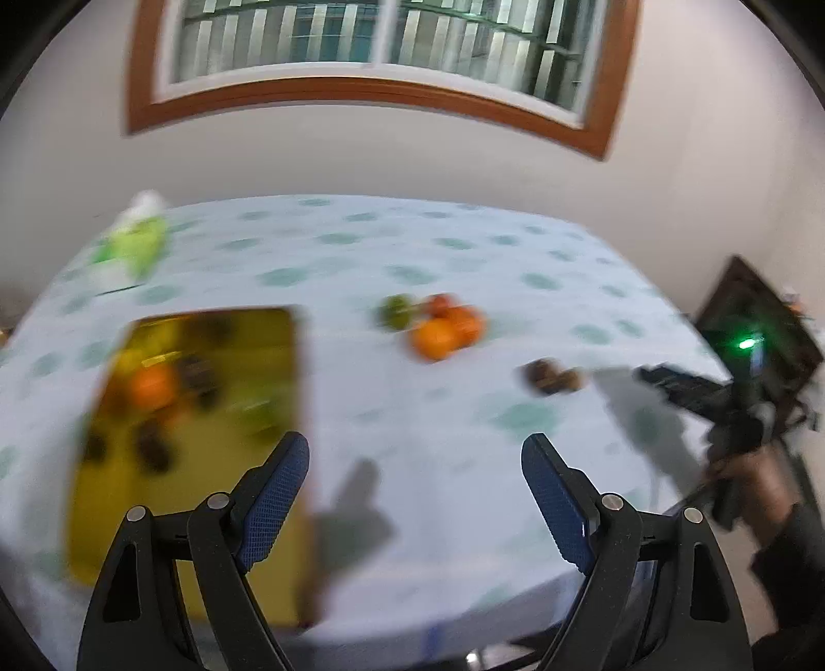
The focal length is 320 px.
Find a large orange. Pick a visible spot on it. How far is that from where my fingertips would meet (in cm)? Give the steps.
Where the fingertips would meet: at (413, 432), depth ≈ 13.1 cm
Large orange: at (433, 338), depth ≈ 28.4 cm
Ahead = object depth − fingertip depth = 28.4 − 13.1 = 15.3 cm
Right of the fingertips ≈ 1.8 cm
Down from the fingertips ≈ -4.4 cm
Total distance = √(ahead² + right² + down²) = √(15.3² + 1.8² + (-4.4)²) = 16.0 cm
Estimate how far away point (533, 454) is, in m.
0.102
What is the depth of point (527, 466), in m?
0.107
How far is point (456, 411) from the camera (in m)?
0.262
